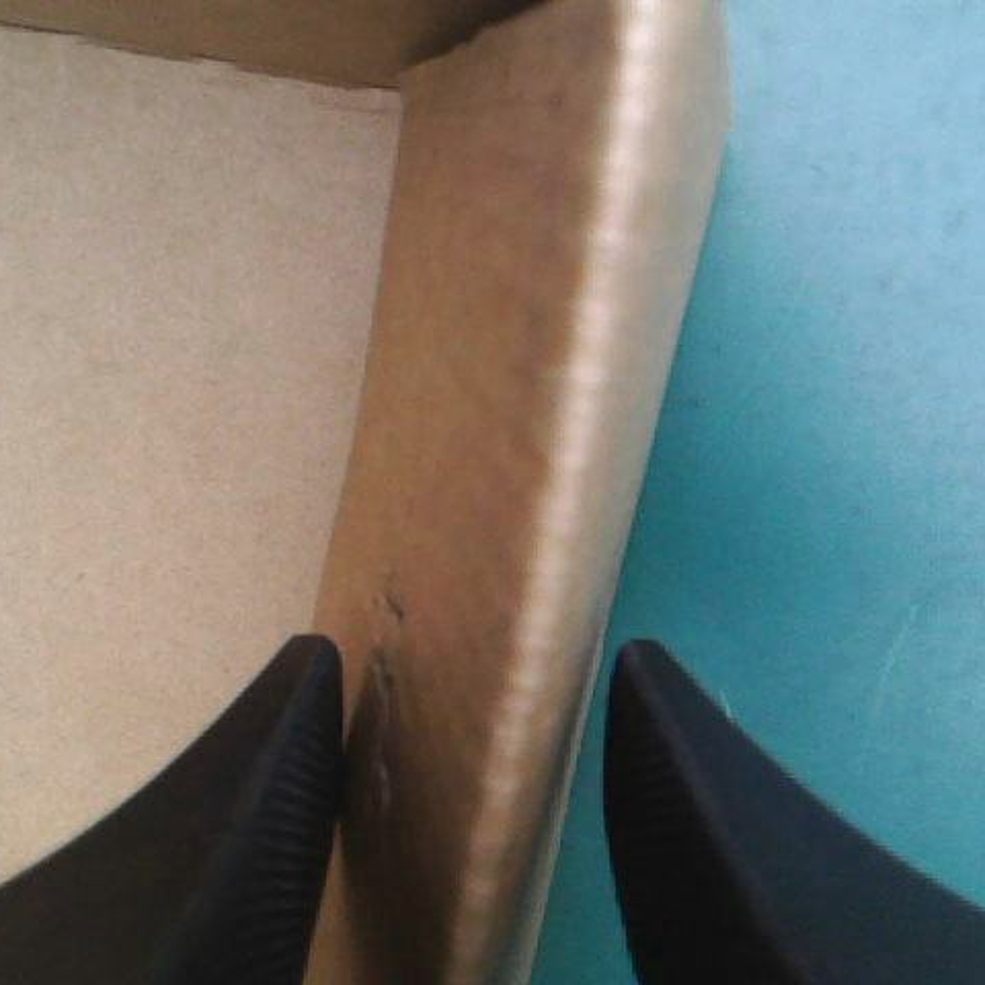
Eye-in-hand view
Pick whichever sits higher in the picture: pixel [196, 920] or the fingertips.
the fingertips
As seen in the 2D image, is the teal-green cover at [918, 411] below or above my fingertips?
above
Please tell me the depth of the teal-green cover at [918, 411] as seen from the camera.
~16.6 cm
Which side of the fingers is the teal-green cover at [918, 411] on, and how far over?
right by 7.2 cm
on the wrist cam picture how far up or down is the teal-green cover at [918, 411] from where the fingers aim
up by 2.0 cm
